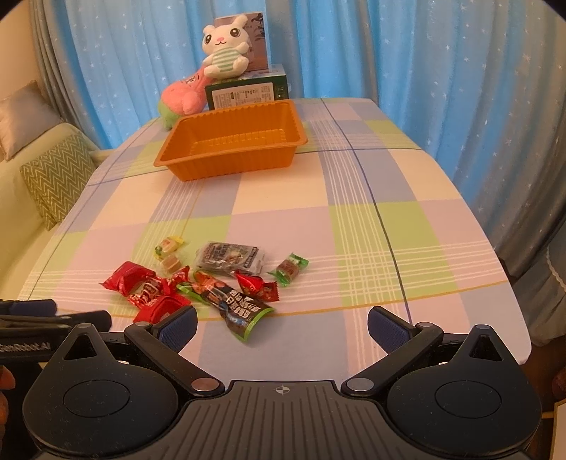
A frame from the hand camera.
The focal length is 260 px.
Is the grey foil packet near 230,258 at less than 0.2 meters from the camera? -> no
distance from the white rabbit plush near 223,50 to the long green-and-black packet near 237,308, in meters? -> 0.601 meters
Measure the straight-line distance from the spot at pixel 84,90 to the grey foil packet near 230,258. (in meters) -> 1.499 meters
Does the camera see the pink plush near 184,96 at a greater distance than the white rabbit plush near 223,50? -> yes
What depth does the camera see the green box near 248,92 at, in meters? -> 0.559 meters
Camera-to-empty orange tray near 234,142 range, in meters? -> 0.549 meters
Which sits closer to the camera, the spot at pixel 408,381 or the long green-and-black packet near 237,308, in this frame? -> the spot at pixel 408,381
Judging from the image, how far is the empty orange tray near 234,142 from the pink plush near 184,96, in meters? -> 0.247 meters
